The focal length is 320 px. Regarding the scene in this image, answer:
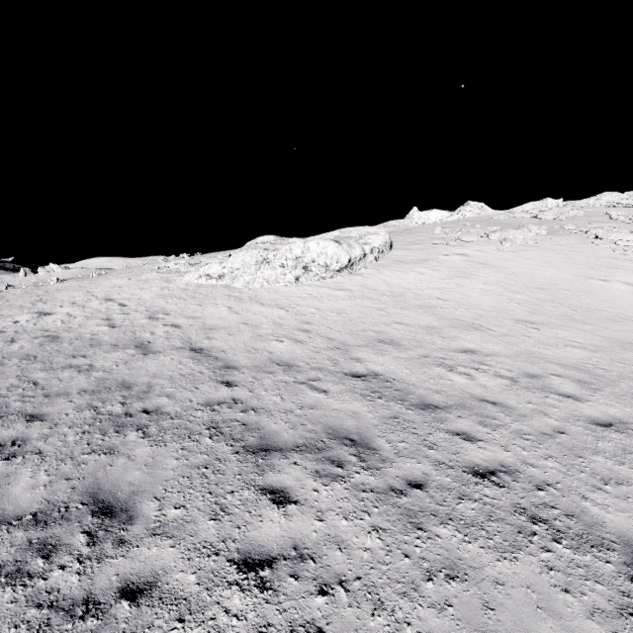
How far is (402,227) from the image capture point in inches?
1412

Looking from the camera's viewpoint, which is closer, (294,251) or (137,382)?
(137,382)

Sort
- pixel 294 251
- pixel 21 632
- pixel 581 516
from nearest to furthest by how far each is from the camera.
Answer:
pixel 21 632
pixel 581 516
pixel 294 251

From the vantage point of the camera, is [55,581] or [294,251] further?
[294,251]

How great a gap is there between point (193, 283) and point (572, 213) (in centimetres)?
3668

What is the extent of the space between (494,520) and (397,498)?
140 centimetres

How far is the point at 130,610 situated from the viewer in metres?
3.38

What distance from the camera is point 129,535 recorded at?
418 centimetres

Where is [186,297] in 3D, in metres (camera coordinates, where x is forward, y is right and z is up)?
(18.50, -7.60, 1.13)

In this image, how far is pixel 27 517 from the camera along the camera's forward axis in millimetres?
4344

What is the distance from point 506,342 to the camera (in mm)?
11727

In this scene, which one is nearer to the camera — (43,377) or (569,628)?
(569,628)

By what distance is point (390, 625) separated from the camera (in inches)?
132

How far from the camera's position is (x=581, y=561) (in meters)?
4.17

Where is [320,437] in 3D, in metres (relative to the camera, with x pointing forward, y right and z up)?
(6.43, 0.09, -2.46)

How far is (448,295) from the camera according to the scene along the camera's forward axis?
1680 cm

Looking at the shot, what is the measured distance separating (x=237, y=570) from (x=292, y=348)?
7.58m

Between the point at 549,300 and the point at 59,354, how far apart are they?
20.9 meters

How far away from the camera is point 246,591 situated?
360 centimetres

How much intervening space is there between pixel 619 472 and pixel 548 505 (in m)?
2.11

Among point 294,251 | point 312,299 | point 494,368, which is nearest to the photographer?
point 494,368

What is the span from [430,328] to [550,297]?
7867 mm

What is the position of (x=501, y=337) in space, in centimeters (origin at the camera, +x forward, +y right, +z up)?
(1211, 710, -81)
